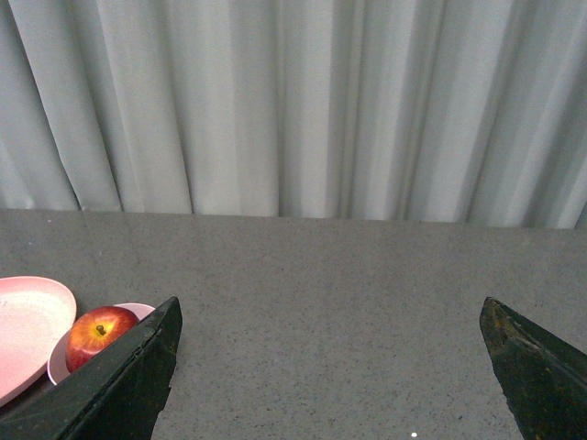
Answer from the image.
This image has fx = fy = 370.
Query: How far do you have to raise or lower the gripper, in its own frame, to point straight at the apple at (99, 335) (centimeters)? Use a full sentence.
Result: For the arm to point straight at the apple at (99, 335), its up/down shift in gripper coordinates is 20.3 centimeters down.
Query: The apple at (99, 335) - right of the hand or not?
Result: no
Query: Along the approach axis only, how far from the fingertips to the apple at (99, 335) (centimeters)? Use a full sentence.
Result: Counting only the direction the gripper points, the apple at (99, 335) is ahead of the jaw tips by 17.7 centimeters.
